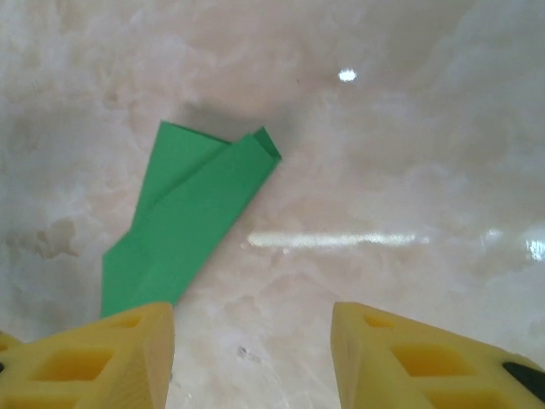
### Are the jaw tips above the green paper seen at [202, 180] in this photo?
nope

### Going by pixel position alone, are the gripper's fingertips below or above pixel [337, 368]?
above

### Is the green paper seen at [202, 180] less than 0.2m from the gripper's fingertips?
yep

